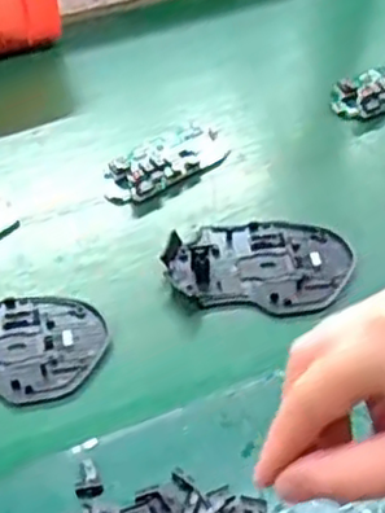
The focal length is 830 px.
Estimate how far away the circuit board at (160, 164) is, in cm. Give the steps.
Opposite edges: (104, 196), (220, 137)
Actual span ≈ 9.4 cm
Span in the image = √((220 - 104)² + (196 - 137)²) = 130 px
Depth = focal length · actual span / span in the image = 830 · 9.4 / 130 = 60.0 cm
